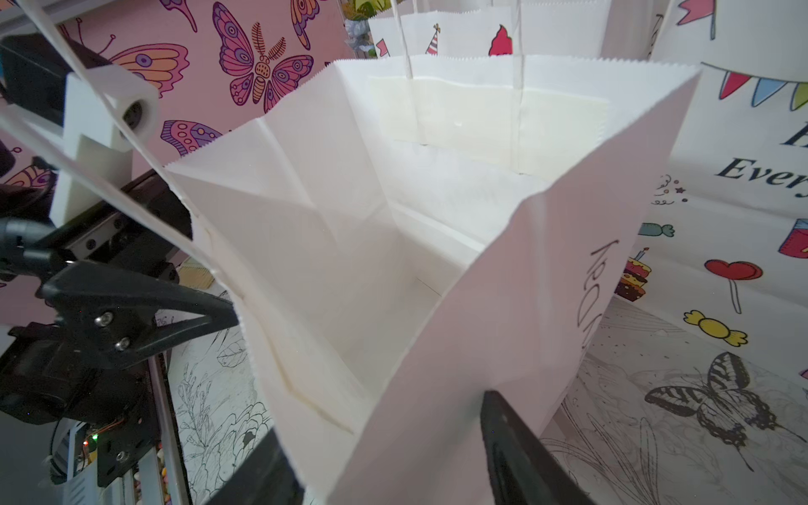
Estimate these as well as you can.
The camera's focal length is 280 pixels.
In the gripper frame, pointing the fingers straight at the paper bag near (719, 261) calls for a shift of 251 millimeters right and 20 millimeters down.
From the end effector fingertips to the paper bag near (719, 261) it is 285 millimeters.
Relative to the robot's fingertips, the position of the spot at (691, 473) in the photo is lower.
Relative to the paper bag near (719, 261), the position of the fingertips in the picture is lower.
